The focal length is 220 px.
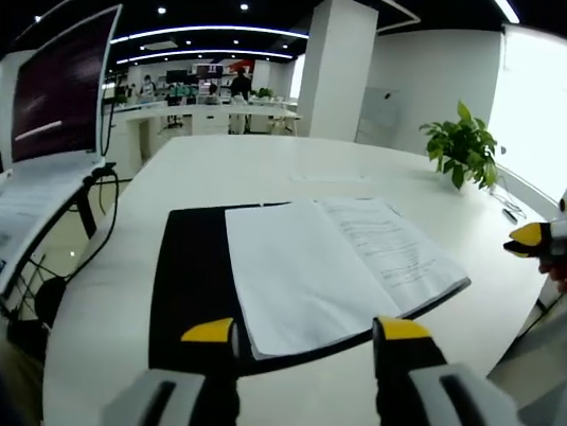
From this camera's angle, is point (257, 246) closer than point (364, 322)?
No

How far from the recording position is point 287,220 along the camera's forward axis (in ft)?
1.325

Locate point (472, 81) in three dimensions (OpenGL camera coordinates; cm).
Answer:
(217.0, 162.2, -156.5)

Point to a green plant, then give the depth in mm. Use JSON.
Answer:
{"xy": [462, 145], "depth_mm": 664}

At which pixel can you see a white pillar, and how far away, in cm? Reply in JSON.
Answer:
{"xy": [334, 65], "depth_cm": 238.5}

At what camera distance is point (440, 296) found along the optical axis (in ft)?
0.843

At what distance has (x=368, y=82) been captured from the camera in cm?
327.8

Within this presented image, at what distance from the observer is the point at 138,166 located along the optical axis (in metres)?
2.377

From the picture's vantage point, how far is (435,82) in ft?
6.812

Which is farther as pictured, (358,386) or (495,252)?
(495,252)

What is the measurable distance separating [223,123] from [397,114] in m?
2.441

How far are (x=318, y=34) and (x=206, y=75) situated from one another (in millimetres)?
2835

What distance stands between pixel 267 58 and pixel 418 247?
7.294 meters

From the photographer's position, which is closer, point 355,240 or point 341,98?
point 355,240

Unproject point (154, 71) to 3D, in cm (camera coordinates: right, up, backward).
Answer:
(-394.5, 416.5, -480.0)

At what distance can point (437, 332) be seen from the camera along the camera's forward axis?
209 mm

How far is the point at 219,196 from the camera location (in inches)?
18.56

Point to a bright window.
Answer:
(546, 114)

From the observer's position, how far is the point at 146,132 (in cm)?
266.2

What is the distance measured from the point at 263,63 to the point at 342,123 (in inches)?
185.40
